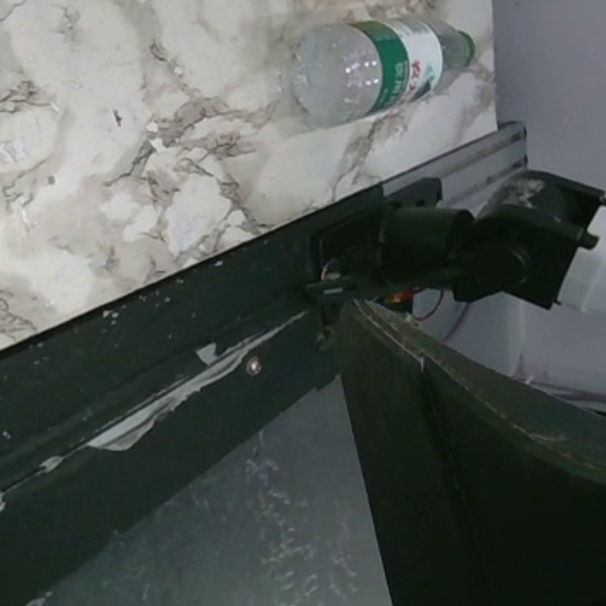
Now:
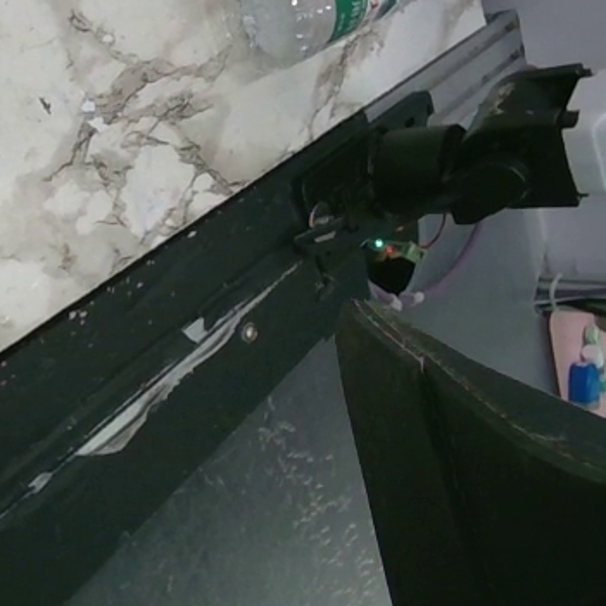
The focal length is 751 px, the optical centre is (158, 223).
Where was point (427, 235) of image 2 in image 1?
[422, 310]
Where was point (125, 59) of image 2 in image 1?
[190, 92]
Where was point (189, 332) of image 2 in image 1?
[201, 353]
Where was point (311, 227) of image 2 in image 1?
[322, 279]
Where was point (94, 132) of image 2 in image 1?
[153, 151]
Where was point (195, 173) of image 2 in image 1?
[231, 208]
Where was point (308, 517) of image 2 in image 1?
[276, 557]
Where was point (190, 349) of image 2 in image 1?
[200, 369]
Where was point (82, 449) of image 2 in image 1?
[92, 441]
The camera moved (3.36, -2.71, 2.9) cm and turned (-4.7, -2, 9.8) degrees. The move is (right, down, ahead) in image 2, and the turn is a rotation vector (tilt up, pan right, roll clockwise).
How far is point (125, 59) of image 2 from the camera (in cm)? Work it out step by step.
Match in image 1: (190, 92)
Lens distortion: small
Corrected for the turn = (190, 92) rotated by (4.7, 2, -9.8) degrees = (188, 22)
Parallax in x = 188 - 125 = 63 px
Pixels from centre = 188 - 158 = 30 px
Depth = (focal length * move right - pixels from centre * move ahead) / parallax = (751 * 3.36 - 30 * 2.9) / 63 = (2523.36 - 87) / 63 = 2436.36 / 63 = 38.7 cm
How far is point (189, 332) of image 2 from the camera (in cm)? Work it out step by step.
Match in image 1: (201, 353)
Lens distortion: small
Corrected for the turn = (201, 353) rotated by (4.7, 2, -9.8) degrees = (243, 280)
Parallax in x = 243 - 189 = 54 px
Pixels from centre = 243 - 158 = 85 px
Depth = (focal length * move right - pixels from centre * move ahead) / parallax = (751 * 3.36 - 85 * 2.9) / 54 = (2523.36 - 246.5) / 54 = 2276.86 / 54 = 42.2 cm
